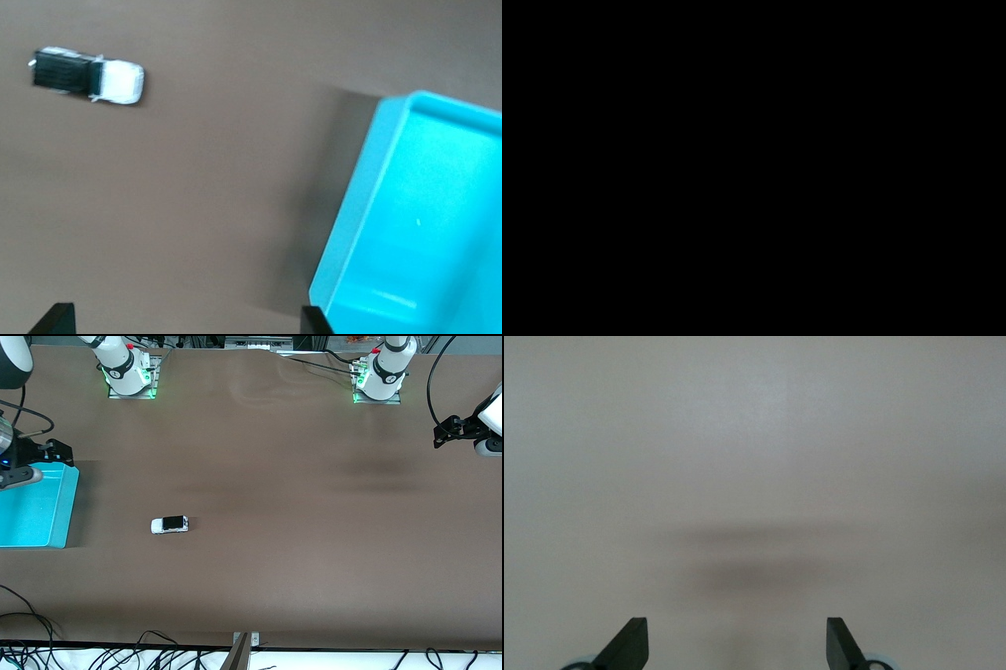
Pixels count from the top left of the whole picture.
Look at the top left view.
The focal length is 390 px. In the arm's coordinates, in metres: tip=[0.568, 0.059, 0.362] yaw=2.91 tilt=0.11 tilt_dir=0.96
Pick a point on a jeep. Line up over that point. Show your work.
Jeep: pixel (87, 78)
Going straight down, the gripper lands at: (216, 160)
Error right in the picture ≈ -0.150 m
Error up in the picture ≈ 0.108 m
Picture right, in the arm's axes = (cos(yaw), sin(yaw)) = (cos(2.91), sin(2.91)) = (-0.973, 0.230)
Picture up, in the arm's axes = (-sin(yaw), cos(yaw)) = (-0.230, -0.973)
Move = error right × picture right + error up × picture up = -0.150 × (-0.973, 0.230) + 0.108 × (-0.230, -0.973) = (0.121, -0.140) m
Goal = tip + move = (0.568, 0.059) + (0.121, -0.140) = (0.689, -0.081) m
Length of the move = √(0.121² + (-0.140)²) = 0.185 m
Already lined up (within 0.02 m)? 0.185 ≥ 0.02, so no
